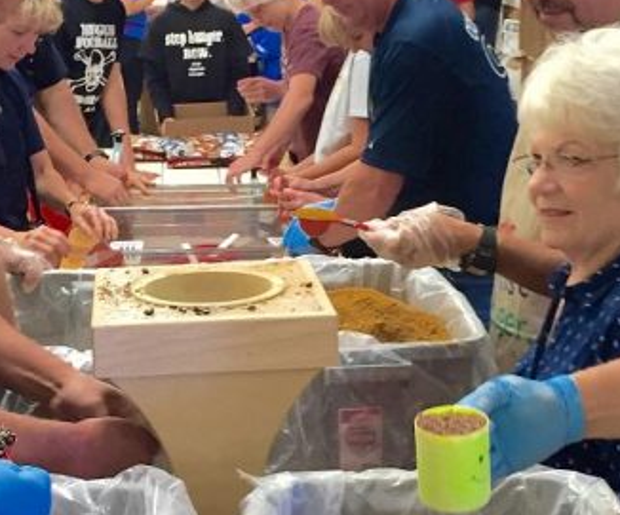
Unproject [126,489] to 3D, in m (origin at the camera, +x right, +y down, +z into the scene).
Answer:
(-0.22, 0.27, 1.43)

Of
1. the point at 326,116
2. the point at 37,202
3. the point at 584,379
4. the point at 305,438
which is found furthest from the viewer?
the point at 326,116

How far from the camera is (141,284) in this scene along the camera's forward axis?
5.50 feet

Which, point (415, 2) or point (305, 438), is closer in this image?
point (305, 438)

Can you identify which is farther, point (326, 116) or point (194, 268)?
point (326, 116)

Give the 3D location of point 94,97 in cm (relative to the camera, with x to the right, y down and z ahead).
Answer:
(-88, -65, 502)

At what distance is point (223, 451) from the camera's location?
1572 mm

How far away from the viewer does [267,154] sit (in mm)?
4265

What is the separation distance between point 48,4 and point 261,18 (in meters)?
2.06

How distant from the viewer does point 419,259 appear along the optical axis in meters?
2.11

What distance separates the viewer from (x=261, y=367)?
4.97 feet

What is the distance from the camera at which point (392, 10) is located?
2.79 meters

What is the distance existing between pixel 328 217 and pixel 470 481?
1.35m

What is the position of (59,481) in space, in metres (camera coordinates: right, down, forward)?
(-0.30, 0.27, 1.46)

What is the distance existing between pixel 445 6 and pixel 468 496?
1.67 m

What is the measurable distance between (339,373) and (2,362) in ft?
1.74

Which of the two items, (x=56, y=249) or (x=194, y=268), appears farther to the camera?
(x=56, y=249)

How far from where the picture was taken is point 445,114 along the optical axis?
8.70 feet

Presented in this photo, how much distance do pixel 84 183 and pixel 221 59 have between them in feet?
8.71

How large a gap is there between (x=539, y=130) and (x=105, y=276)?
0.63 metres

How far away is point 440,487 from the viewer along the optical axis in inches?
48.0

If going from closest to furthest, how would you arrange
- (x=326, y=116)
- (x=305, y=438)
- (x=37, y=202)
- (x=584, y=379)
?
1. (x=584, y=379)
2. (x=305, y=438)
3. (x=37, y=202)
4. (x=326, y=116)

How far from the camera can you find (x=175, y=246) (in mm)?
2821
